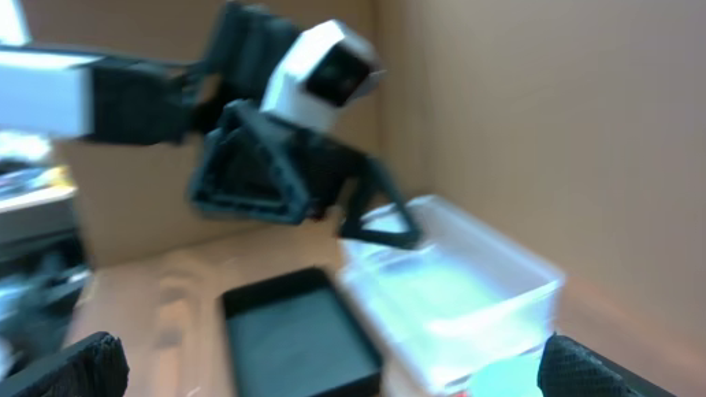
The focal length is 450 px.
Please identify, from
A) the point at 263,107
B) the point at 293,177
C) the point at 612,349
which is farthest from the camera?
the point at 612,349

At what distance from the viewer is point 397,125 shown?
3.357ft

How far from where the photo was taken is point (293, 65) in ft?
0.954

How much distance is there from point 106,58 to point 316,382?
438mm

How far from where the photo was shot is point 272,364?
1.948 feet

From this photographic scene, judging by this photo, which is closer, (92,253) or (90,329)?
(90,329)

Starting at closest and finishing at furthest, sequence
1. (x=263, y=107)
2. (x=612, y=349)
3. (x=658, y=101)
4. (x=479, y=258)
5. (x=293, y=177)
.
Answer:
(x=293, y=177) < (x=263, y=107) < (x=658, y=101) < (x=612, y=349) < (x=479, y=258)

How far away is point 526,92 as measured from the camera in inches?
27.84

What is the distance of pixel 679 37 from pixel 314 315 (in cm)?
57.0

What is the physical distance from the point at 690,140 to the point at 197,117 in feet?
1.674

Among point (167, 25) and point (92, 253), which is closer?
point (167, 25)

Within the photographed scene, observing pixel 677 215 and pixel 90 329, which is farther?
pixel 90 329

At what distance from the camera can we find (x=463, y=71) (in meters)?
0.849

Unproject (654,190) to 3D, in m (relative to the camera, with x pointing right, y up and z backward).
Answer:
(0.364, 0.009, -0.551)

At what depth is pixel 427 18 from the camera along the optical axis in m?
0.910

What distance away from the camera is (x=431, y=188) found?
1.081m

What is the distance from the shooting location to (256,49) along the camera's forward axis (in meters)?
0.330

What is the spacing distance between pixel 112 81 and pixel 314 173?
0.496 feet

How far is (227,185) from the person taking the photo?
24.7 cm

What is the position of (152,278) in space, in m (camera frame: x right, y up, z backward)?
(-0.390, -0.156, -0.844)

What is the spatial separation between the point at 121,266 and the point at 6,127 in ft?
2.273

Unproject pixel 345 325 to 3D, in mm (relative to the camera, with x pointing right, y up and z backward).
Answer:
(-12, -186, -654)

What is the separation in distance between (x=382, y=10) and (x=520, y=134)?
41.7 centimetres
